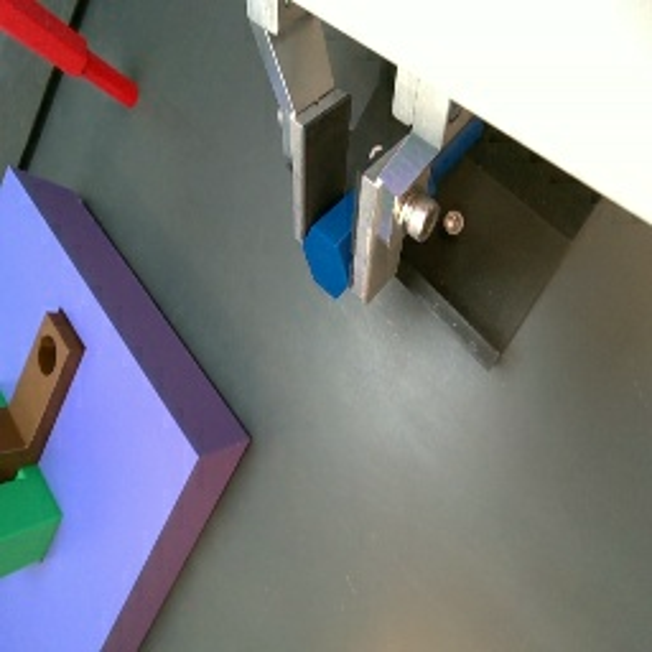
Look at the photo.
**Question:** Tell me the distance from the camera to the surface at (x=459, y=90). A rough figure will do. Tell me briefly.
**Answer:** Depth: 73 mm.

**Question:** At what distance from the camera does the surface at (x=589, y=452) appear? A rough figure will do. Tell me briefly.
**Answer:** Looks like 184 mm.

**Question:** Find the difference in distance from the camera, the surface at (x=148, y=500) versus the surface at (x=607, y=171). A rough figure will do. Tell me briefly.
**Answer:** The gap is 162 mm.

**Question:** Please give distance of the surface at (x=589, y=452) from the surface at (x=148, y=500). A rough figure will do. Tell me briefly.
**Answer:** About 227 mm, straight-line.

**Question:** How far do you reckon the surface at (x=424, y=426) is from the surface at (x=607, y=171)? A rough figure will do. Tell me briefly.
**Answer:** Roughly 166 mm.

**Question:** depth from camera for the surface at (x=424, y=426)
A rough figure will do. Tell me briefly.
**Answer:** I'd say 216 mm.

